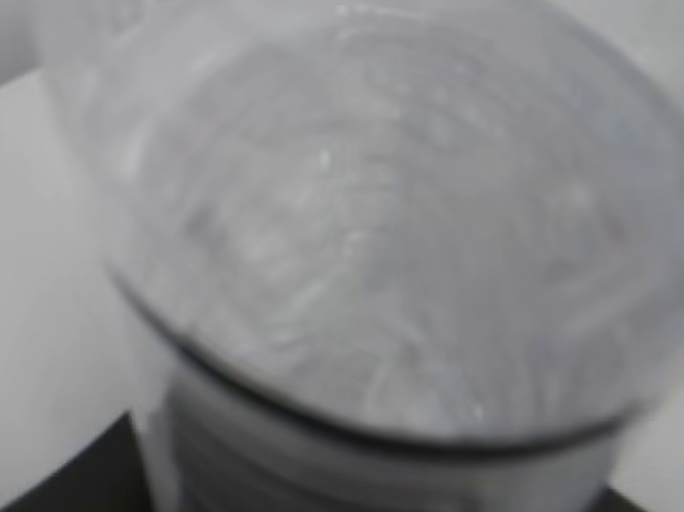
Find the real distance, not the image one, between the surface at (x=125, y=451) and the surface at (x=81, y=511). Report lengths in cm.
1.3 cm
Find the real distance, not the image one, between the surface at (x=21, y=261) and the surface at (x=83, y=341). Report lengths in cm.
4.8 cm
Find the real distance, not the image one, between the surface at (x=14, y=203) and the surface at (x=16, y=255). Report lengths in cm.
3.0 cm
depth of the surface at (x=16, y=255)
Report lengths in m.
0.253 m
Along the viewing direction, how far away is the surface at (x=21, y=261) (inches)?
9.9 in
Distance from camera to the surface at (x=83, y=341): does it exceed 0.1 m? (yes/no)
Yes
